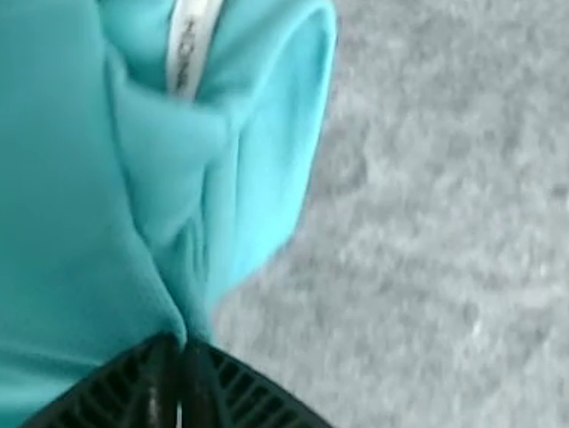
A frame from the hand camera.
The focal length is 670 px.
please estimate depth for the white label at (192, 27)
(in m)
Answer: Approx. 0.124 m
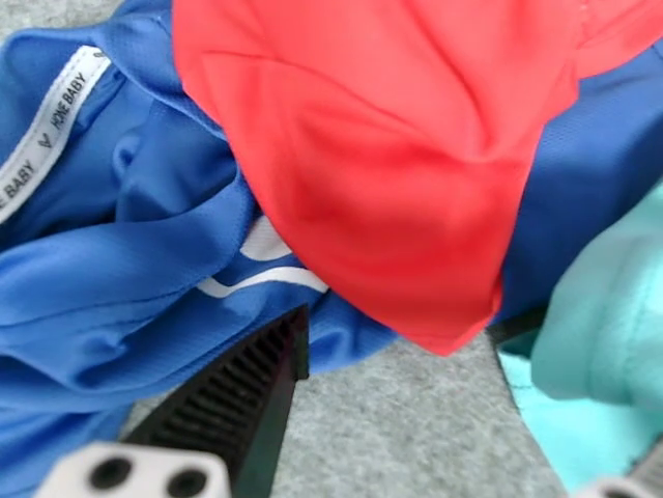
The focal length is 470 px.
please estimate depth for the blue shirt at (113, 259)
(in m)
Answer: Approx. 0.109 m
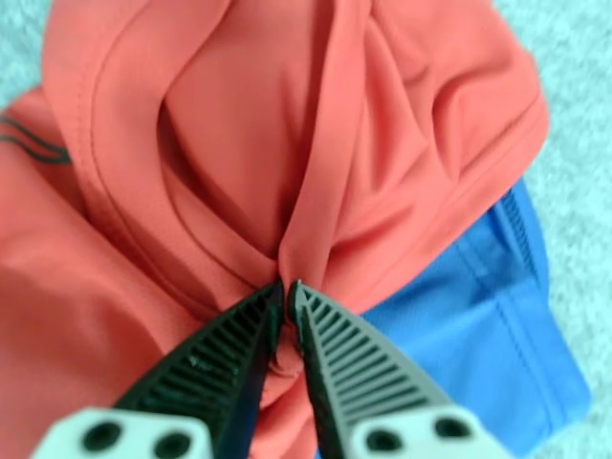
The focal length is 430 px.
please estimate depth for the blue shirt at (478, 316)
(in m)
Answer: Approx. 0.152 m
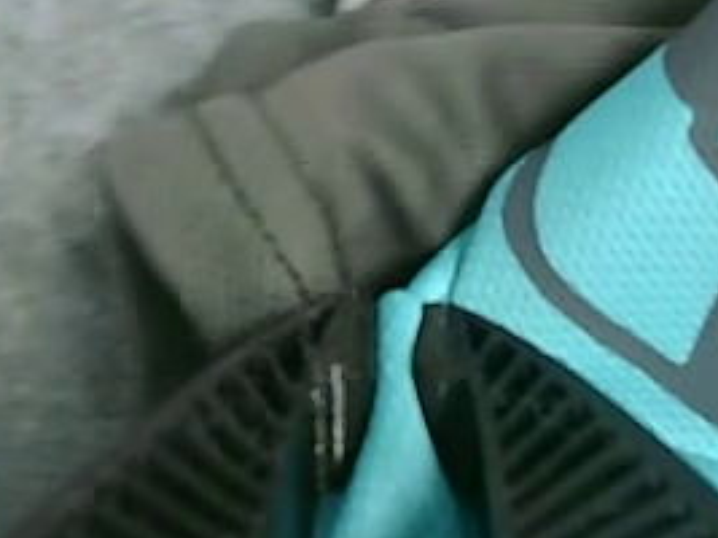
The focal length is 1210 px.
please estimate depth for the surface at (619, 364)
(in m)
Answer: Approx. 0.134 m
